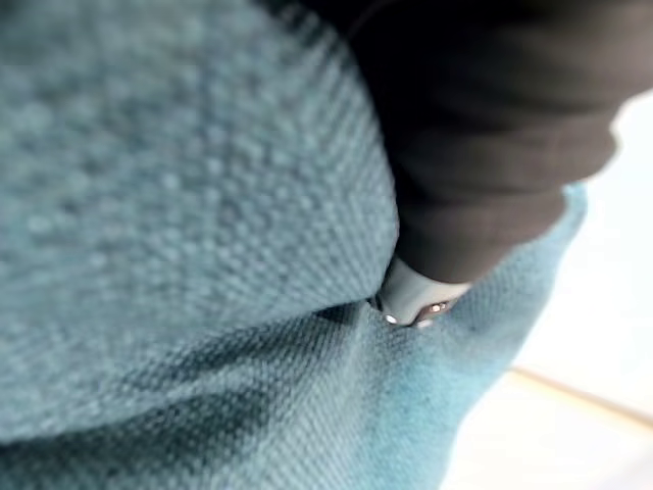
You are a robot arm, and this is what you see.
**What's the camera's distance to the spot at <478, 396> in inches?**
5 in.

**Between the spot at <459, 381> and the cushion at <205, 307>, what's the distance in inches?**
4 in.

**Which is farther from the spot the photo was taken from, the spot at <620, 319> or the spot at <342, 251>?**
The spot at <620, 319>.

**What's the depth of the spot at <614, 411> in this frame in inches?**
26 in.

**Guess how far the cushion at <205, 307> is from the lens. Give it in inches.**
2 in.

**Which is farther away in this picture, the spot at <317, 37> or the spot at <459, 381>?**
The spot at <459, 381>.

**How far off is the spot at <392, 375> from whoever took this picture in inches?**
4 in.

